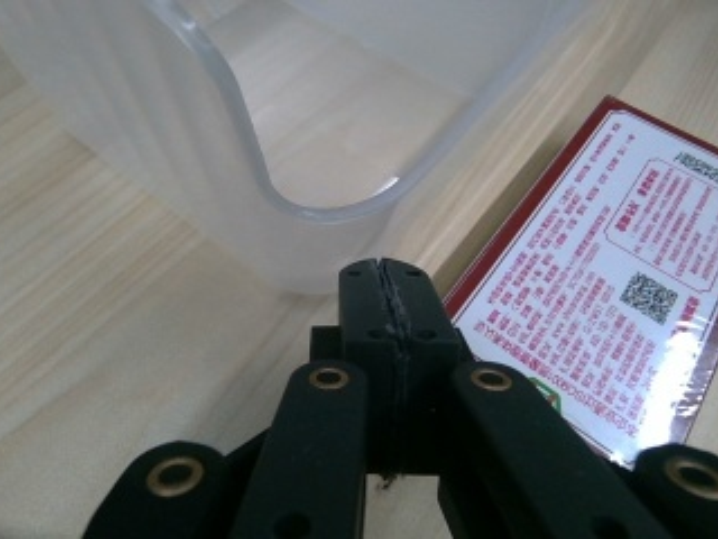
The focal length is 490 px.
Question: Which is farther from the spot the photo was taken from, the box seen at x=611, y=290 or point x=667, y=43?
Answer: Looks like point x=667, y=43.

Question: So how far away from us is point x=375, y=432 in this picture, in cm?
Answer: Point x=375, y=432 sits about 8.0cm away.

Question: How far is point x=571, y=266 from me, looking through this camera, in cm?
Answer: Point x=571, y=266 sits about 12.9cm away.

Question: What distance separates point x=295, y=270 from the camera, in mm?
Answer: About 136mm.

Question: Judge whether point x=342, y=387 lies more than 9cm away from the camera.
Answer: no

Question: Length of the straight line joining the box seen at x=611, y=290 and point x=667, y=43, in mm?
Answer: approx 164mm

